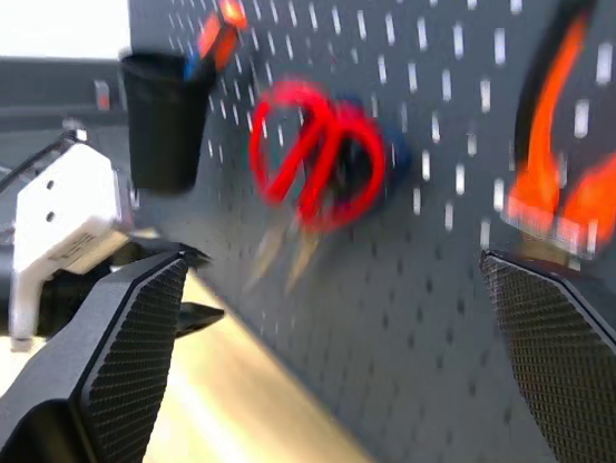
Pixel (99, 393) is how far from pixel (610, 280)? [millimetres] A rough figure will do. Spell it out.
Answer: Two hundred twenty-two millimetres
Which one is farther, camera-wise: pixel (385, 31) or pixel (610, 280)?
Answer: Pixel (385, 31)
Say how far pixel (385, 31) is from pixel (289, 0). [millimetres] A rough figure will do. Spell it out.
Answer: Ninety-four millimetres
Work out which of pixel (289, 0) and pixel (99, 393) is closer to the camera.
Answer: Pixel (99, 393)
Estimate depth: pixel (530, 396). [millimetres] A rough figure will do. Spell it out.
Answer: Eighty-nine millimetres
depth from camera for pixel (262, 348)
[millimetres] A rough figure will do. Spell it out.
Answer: Four hundred twenty-four millimetres
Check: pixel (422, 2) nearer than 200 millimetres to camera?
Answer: Nope
